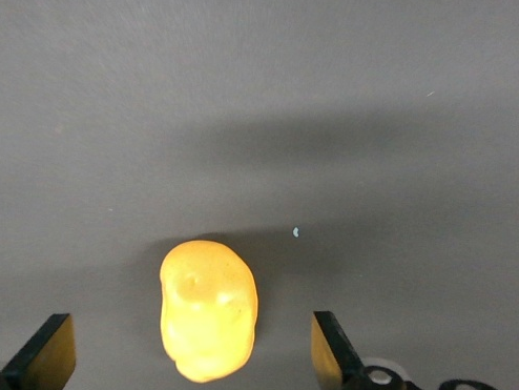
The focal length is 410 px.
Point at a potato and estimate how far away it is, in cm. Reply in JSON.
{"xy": [207, 309], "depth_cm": 23.6}
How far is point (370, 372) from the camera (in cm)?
10.8
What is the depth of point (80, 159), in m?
0.266
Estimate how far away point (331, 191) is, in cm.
26.8
